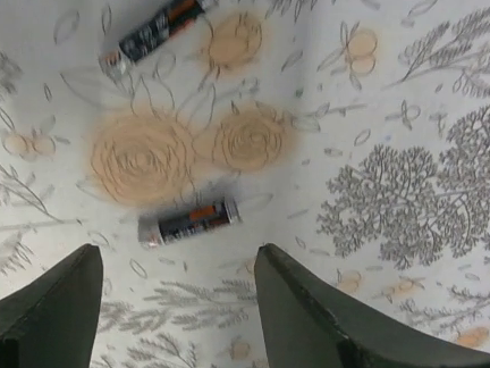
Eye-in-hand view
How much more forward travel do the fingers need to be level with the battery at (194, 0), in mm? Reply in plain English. For the fingertips to be even with the battery at (194, 0), the arm must advance 59 mm.
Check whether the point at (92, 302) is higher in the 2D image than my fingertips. No.
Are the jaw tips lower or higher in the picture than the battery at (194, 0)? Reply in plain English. The jaw tips are lower in the picture.
